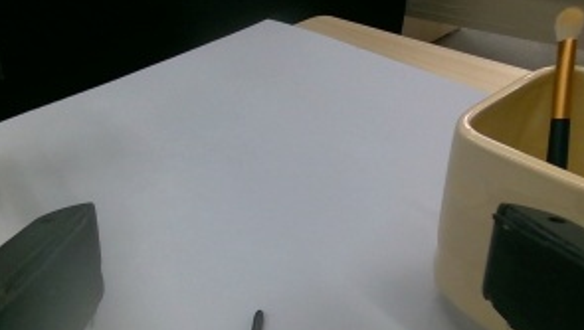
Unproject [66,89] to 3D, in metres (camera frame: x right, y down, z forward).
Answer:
(-0.431, -0.144, 0.793)

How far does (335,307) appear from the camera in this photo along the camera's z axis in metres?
0.245

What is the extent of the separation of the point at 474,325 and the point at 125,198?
26.9cm

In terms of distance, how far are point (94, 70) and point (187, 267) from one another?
67.1 centimetres

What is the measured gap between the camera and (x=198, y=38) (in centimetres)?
93.8

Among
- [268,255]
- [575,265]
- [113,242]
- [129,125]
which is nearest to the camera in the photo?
[575,265]

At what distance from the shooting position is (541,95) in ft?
0.720

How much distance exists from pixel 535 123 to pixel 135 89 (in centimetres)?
43.7

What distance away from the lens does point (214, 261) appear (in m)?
0.282

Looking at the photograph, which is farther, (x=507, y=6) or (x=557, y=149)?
(x=507, y=6)

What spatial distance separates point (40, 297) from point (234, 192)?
0.913 ft

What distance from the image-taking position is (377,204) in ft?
1.018

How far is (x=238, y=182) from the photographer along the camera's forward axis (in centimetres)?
34.9

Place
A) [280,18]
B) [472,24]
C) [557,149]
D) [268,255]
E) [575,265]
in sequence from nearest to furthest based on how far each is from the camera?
[575,265], [557,149], [268,255], [280,18], [472,24]

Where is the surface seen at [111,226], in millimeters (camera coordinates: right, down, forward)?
(-141, 48, 322)

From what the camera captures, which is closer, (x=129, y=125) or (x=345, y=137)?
(x=345, y=137)

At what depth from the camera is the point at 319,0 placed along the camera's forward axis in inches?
44.31

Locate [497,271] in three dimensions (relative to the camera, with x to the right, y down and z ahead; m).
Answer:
(0.041, 0.022, 0.089)

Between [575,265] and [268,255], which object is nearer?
[575,265]

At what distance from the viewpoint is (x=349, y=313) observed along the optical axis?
0.791ft

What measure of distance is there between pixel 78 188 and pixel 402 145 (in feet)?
0.931

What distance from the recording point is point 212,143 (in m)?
0.401

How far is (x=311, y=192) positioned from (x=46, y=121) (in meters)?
0.347
